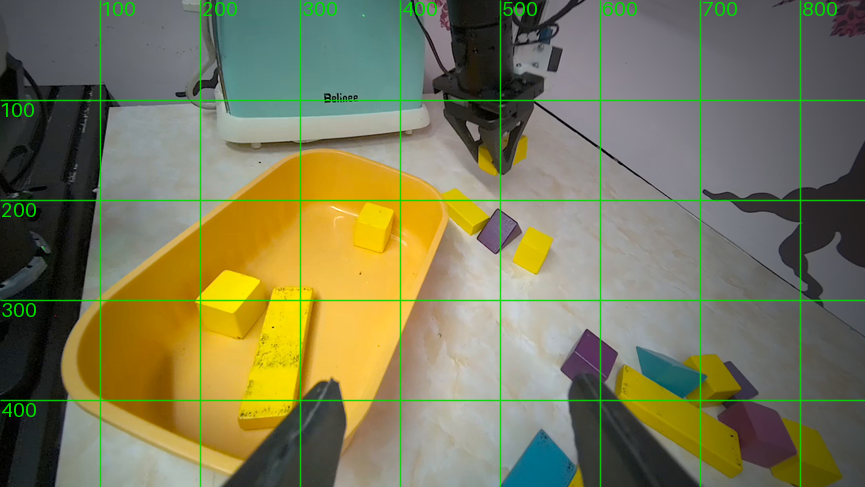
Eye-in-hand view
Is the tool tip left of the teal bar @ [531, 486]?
Yep.
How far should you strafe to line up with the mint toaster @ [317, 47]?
Looks like 6.5 inches left.
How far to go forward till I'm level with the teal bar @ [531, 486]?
Still 2.2 inches.
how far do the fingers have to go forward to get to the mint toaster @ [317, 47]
Close to 14.6 inches.
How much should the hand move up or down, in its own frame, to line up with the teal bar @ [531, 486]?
Offset is 6.2 inches down.
